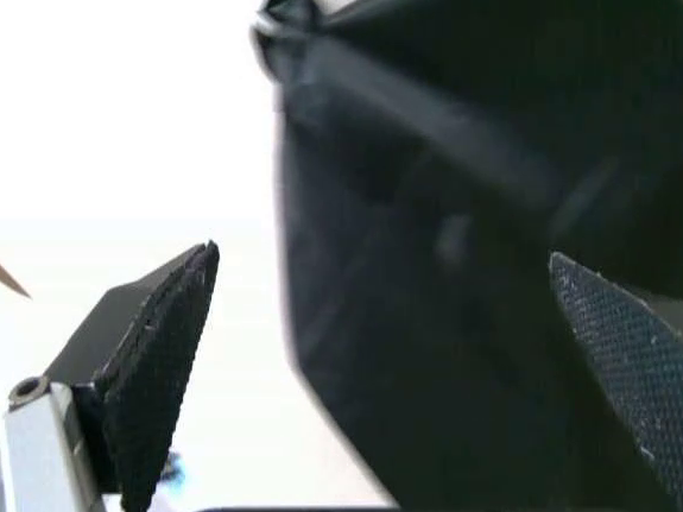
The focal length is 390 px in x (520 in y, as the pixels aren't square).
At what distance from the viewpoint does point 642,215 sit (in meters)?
0.225

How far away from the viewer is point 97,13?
34.6 cm

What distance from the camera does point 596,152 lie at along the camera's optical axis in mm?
220

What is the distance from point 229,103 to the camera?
0.332 metres

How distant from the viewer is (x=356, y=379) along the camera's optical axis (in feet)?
0.988

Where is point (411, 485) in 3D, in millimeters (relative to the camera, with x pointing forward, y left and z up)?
(314, -57, -139)

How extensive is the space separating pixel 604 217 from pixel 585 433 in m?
0.129

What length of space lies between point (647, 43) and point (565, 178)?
62 mm

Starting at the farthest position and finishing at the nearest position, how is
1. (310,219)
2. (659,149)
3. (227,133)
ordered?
(227,133)
(310,219)
(659,149)

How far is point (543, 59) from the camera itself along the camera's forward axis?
212 millimetres

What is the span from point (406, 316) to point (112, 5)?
12.97 inches

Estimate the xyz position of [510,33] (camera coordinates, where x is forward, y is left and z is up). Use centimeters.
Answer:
(21.2, -9.3, 9.2)

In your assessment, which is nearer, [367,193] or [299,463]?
[367,193]

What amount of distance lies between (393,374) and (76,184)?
41.0cm

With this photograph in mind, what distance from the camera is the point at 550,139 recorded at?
22.4 cm

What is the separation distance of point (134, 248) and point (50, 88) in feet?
0.506

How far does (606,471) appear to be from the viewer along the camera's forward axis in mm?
285

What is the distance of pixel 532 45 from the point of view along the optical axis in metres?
0.211

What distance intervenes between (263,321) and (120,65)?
0.778 feet

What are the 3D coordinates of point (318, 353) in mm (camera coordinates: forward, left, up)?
(304, 18, -57)

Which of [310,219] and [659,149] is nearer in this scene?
[659,149]

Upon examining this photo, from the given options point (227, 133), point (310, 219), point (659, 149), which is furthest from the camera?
point (227, 133)
